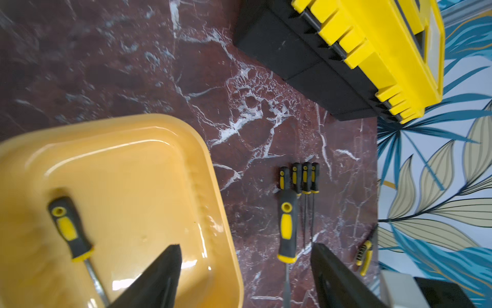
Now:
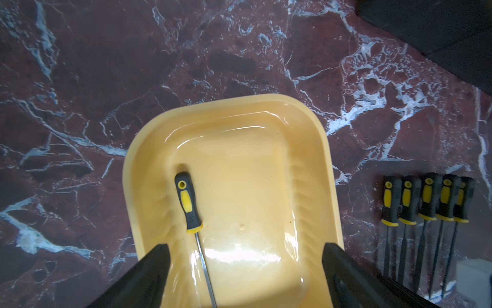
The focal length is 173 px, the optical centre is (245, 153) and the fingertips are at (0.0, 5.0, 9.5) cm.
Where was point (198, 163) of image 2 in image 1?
[81, 184]
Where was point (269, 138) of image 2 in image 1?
[165, 150]
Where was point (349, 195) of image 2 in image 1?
[243, 189]
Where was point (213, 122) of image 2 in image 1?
[96, 140]
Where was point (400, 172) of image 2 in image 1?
[277, 165]
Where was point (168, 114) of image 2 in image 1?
[26, 137]
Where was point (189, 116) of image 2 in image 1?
[58, 138]
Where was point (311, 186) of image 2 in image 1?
[206, 189]
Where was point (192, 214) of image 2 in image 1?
[77, 241]
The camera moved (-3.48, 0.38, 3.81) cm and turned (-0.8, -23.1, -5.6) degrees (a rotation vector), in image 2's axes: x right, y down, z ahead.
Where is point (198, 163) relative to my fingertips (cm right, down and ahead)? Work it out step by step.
Same point in image 1: (81, 184)
Lens distortion: small
With the camera's turn undone = (81, 184) rotated by (0.8, 23.1, 5.6) degrees = (179, 165)
Parallax in x = 179 - 198 = -19 px
Pixels from centre = 179 - 245 = -66 px
Depth = (focal length × move right - pixels from centre × move ahead) / parallax = (173 × (-3.48) - (-66) × 3.81) / (-19) = (-602.04 - (-251.46)) / (-19) = -350.58 / (-19) = 18.5 cm
Right of the camera = (x - centre x) × depth / focal length = (198 - 245) × 18.5 / 173 = -5.0 cm
Down from the camera = (y - centre y) × depth / focal length = (163 - 153) × 18.5 / 173 = 1.1 cm
Offset = (right, down, depth) - fingertips = (-5.0, 1.1, 18.5) - (0.0, 5.0, 9.5) = (-5.0, -3.9, 9.0) cm
Between the fingers? no
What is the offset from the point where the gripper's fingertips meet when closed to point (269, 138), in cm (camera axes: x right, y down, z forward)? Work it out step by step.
Same point in image 1: (165, 150)
Lens distortion: small
With the camera's turn undone = (165, 150) rotated by (0.8, 23.1, 5.6) degrees = (240, 144)
Parallax in x = 240 - 269 = -29 px
Pixels from centre = 240 - 245 = -5 px
Depth = (focal length × move right - pixels from centre × move ahead) / parallax = (173 × (-3.48) - (-5) × 3.81) / (-29) = (-602.04 - (-19.05)) / (-29) = -582.99 / (-29) = 20.1 cm
Right of the camera = (x - centre x) × depth / focal length = (269 - 245) × 20.1 / 173 = 2.8 cm
Down from the camera = (y - centre y) × depth / focal length = (138 - 153) × 20.1 / 173 = -1.7 cm
Offset = (right, down, depth) - fingertips = (2.8, -1.7, 20.1) - (0.0, 5.0, 9.5) = (2.8, -6.7, 10.6) cm
Between the fingers? no
